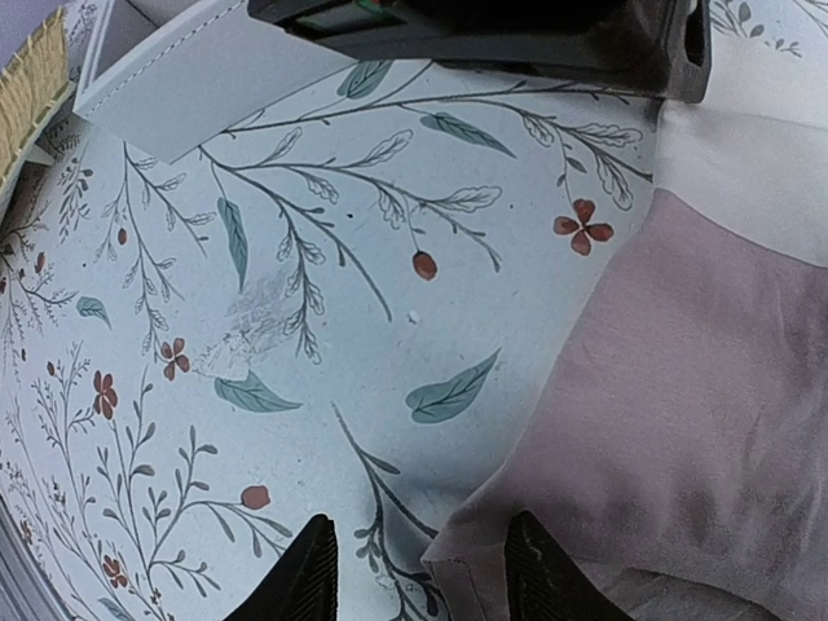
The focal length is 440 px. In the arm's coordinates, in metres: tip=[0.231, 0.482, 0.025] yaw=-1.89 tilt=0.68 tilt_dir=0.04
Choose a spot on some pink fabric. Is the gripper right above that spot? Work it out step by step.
Pink fabric: pixel (670, 456)
Where the gripper would land: (433, 520)
Gap right in the image ≈ 0.059 m
Gap up in the image ≈ 0.014 m
Image right, in the arm's axes = (cos(yaw), sin(yaw)) = (cos(-1.89), sin(-1.89)) = (-0.314, -0.949)
Image up, in the arm's axes = (-sin(yaw), cos(yaw)) = (0.949, -0.314)
Move = gap right × image right + gap up × image up = 0.059 × (-0.314, -0.949) + 0.014 × (0.949, -0.314) = (-0.005, -0.060) m
Goal = tip + move = (0.231, 0.482) + (-0.005, -0.060) = (0.226, 0.422) m
Distance to move = √((-0.005)² + (-0.060)²) = 0.060 m
Lined up (within 0.02 m)? 0.060 ≥ 0.02, so no
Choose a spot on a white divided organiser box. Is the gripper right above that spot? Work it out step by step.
White divided organiser box: pixel (176, 70)
Where the gripper would land: (433, 520)
Gap right in the image ≈ -0.066 m
Gap up in the image ≈ 0.128 m
Image right, in the arm's axes = (cos(yaw), sin(yaw)) = (cos(-1.89), sin(-1.89)) = (-0.314, -0.949)
Image up, in the arm's axes = (-sin(yaw), cos(yaw)) = (0.949, -0.314)
Move = gap right × image right + gap up × image up = -0.066 × (-0.314, -0.949) + 0.128 × (0.949, -0.314) = (0.142, 0.022) m
Goal = tip + move = (0.231, 0.482) + (0.142, 0.022) = (0.373, 0.504) m
Distance to move = √(0.142² + 0.022²) = 0.144 m
Lined up (within 0.02 m)? 0.144 ≥ 0.02, so no
